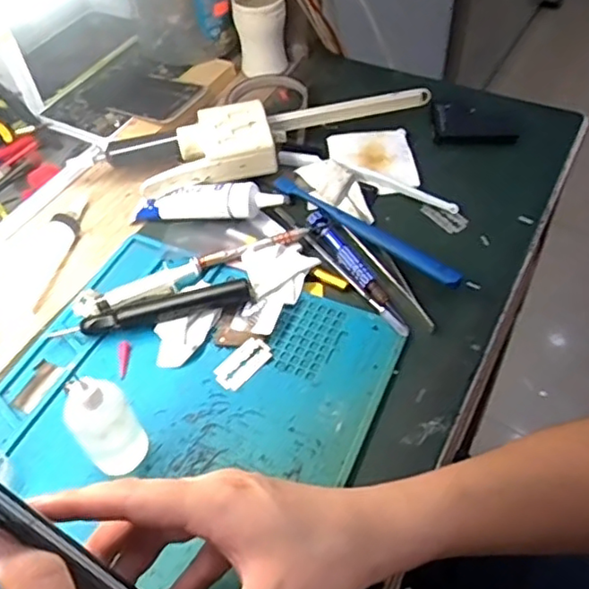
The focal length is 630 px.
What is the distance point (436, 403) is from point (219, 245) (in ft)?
0.728

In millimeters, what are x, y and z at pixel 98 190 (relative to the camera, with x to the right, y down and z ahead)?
(-182, -97, 583)

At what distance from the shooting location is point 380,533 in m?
0.295

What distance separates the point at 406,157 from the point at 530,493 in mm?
345

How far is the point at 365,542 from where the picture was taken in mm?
289

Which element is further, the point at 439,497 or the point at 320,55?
the point at 320,55

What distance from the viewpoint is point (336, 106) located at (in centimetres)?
58.5

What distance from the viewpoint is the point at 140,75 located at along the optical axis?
683mm

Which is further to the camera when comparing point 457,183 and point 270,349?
point 457,183

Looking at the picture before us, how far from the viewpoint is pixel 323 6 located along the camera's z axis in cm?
65.1

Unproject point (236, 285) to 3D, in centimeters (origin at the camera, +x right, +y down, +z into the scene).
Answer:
(-4.2, -0.7, 46.1)

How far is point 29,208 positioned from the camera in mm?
575

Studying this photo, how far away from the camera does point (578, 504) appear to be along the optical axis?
0.338 meters

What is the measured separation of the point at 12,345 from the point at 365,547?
1.043 ft

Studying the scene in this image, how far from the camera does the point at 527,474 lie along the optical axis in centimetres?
33.2

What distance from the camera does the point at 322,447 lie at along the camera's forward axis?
0.406 meters

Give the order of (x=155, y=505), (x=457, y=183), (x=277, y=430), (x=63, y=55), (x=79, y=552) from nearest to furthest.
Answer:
(x=79, y=552) → (x=155, y=505) → (x=277, y=430) → (x=457, y=183) → (x=63, y=55)

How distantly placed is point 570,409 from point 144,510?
1196mm

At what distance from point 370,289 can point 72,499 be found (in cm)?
26.5

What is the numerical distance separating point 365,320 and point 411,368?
0.165ft

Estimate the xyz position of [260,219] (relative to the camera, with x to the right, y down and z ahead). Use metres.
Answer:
(-0.029, -0.065, 0.540)

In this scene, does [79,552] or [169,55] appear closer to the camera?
[79,552]

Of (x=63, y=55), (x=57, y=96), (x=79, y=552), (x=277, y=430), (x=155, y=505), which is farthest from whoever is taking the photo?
(x=63, y=55)
